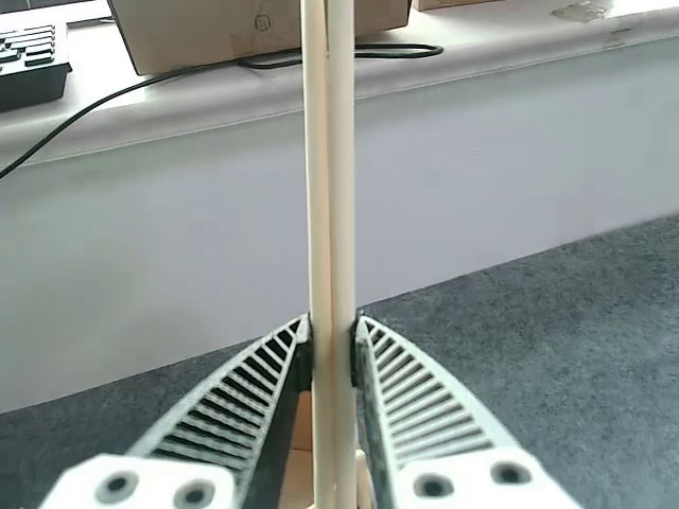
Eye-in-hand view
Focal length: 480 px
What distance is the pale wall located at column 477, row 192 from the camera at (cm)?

Approx. 45.8 centimetres.

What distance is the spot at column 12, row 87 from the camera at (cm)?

Approx. 26.7 centimetres.

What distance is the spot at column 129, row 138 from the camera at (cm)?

Approx. 29.7 centimetres.

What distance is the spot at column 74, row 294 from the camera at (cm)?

Approx. 37.7 centimetres.

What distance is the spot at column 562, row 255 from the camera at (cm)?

Approx. 54.9 centimetres.

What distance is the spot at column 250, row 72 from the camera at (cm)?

Approx. 30.4 centimetres.

